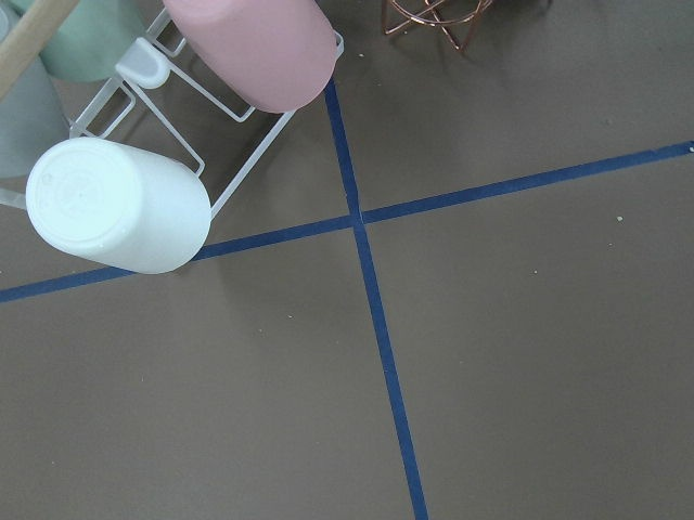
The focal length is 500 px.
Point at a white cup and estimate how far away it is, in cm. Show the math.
Position in the image: (114, 205)
Opposite edges: (28, 180), (209, 230)
Apparent span = √((209 - 28)² + (230 - 180)²) = 188 px
Actual span ≈ 9.8 cm
Distance = focal length · actual span / apparent span = 500 · 9.8 / 188 = 26.1 cm
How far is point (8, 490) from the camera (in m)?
0.40
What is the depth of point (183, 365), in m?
0.40
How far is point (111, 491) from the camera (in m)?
0.40
